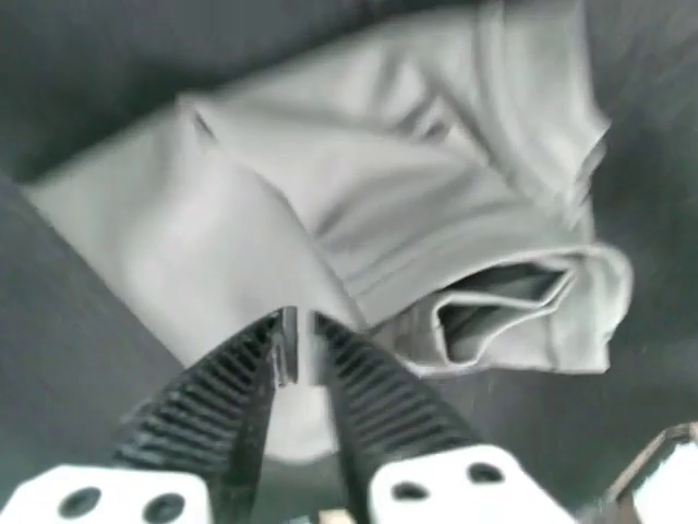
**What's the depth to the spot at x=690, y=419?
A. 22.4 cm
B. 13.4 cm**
A

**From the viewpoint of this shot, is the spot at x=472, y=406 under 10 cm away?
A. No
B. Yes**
A

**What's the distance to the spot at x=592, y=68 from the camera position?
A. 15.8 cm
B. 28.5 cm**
A

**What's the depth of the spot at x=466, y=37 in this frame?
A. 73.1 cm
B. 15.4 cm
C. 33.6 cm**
B

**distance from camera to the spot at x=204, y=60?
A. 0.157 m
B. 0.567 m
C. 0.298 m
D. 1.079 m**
A

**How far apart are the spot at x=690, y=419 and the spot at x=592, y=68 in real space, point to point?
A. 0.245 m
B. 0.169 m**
B

